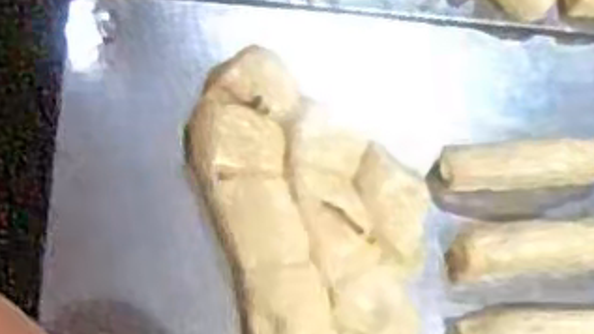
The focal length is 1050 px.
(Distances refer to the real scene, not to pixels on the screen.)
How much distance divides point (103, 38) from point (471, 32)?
24.7 centimetres

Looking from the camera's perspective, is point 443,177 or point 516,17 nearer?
point 443,177

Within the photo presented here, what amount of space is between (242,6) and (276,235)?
167mm

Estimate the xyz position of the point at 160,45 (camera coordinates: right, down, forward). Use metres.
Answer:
(-0.089, -0.079, 0.680)

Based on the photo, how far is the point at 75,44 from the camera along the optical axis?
0.672 m

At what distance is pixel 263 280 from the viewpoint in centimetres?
61.9

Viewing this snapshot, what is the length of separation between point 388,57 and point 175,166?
0.541 ft

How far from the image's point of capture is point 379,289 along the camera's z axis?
2.092ft

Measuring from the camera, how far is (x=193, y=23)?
68.7 cm

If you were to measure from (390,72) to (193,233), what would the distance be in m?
0.176

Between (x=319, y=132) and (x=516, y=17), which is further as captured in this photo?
(x=516, y=17)

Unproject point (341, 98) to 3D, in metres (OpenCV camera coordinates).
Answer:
(0.029, -0.045, 0.703)

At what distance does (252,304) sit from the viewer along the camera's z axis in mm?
615

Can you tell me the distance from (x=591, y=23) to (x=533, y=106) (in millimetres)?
79

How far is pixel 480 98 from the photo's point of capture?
0.716 metres

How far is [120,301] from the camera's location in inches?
24.49

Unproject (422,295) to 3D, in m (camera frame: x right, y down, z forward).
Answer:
(0.073, 0.076, 0.646)

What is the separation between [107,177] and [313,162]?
12.9 cm

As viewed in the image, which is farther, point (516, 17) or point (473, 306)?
point (516, 17)

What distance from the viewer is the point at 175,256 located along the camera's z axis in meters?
0.636

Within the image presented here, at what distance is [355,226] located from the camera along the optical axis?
25.39 inches
